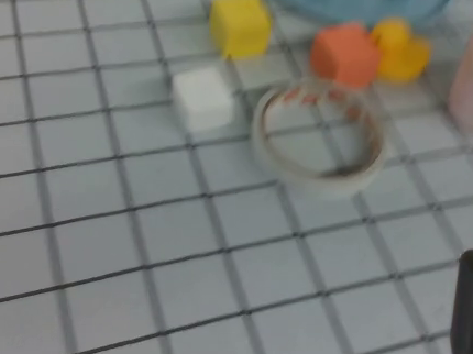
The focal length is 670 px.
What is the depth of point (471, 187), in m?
0.46
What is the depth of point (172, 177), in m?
0.43
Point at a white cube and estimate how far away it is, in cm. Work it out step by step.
Position in the image: (202, 97)
Opposite edges: (196, 70), (210, 128)
Size in pixels = √((210 − 196)² + (128 − 70)²) = 60 px
Real size ≈ 4.1 cm
Depth = focal length × real size / size in pixels = 670 × 4.1 / 60 = 45.8 cm
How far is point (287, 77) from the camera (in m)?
0.50
